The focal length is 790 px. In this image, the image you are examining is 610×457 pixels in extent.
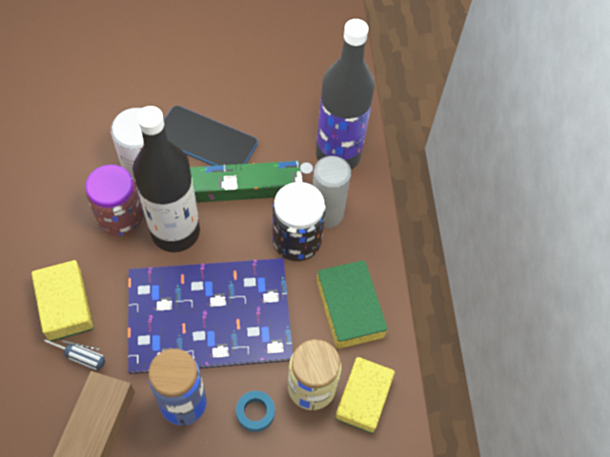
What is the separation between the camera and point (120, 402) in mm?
1058

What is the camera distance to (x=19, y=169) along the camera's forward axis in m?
1.266

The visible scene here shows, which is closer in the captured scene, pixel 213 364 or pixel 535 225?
pixel 213 364

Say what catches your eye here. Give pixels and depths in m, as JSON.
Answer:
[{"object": "book", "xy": [210, 313], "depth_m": 1.152}, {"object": "box", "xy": [243, 180], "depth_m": 1.233}, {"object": "jar", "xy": [314, 374], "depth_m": 1.011}]

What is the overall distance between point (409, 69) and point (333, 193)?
1.546 metres

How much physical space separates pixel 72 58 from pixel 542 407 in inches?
43.36

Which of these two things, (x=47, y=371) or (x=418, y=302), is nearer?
(x=47, y=371)

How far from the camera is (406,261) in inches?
88.80

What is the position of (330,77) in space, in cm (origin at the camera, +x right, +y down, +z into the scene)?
(3.6, -21.4, 111.9)

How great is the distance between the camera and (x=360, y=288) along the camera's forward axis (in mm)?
1155

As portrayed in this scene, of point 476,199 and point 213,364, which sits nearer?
point 213,364

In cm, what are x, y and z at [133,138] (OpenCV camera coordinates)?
(-25.4, -13.4, 117.2)

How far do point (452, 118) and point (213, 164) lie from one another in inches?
39.68

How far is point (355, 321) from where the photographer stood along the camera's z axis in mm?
1131

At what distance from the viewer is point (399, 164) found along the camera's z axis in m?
2.408

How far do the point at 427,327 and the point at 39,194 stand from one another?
1.232 m

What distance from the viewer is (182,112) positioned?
1.321 metres

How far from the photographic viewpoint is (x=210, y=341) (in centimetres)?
113.3
